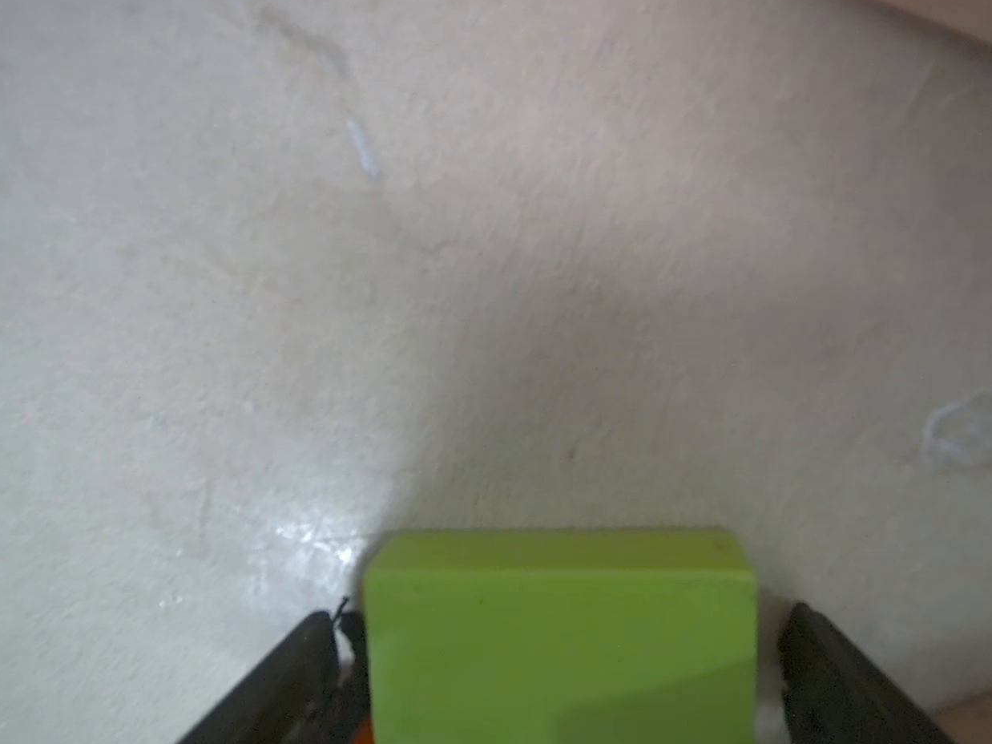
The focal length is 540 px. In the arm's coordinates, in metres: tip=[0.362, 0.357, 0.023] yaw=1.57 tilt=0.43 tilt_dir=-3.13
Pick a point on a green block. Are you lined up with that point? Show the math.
Green block: pixel (549, 643)
Going straight down, the gripper lands at: (568, 659)
Error right in the image ≈ -0.003 m
Error up in the image ≈ 0.008 m
Image right, in the arm's axes = (cos(yaw), sin(yaw)) = (cos(1.57), sin(1.57)) = (0.001, 1.000)
Image up, in the arm's axes = (-sin(yaw), cos(yaw)) = (-1.000, 0.001)
Move = error right * image right + error up * image up = -0.003 * (0.001, 1.000) + 0.008 * (-1.000, 0.001) = (-0.008, -0.003) m
Goal = tip + move = (0.362, 0.357) + (-0.008, -0.003) = (0.354, 0.354) m
Length of the move = sqrt((-0.008)^2 + (-0.003)^2) = 0.009 m
Lined up (within 0.02 m)? 0.009 < 0.02, so yes
